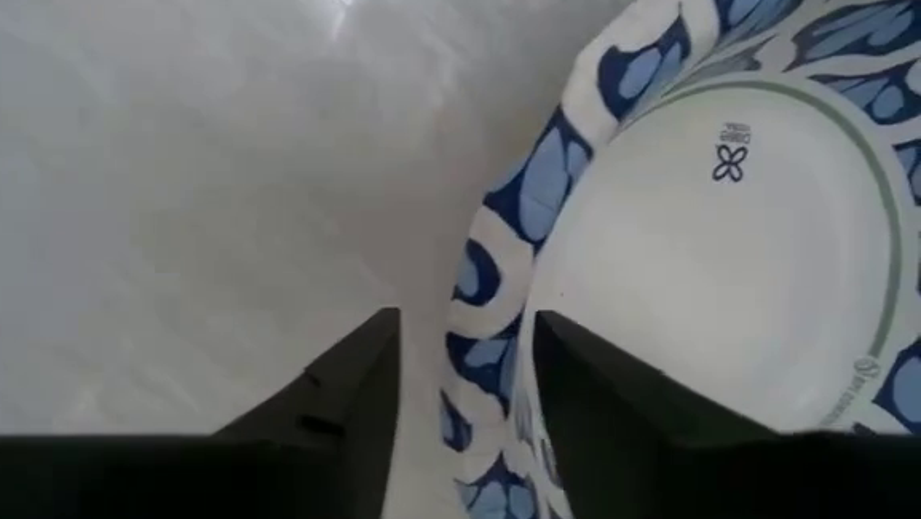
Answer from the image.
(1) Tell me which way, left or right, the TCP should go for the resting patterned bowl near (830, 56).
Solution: Right
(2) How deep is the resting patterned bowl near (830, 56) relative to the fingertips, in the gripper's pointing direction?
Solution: Approx. 4.2 cm
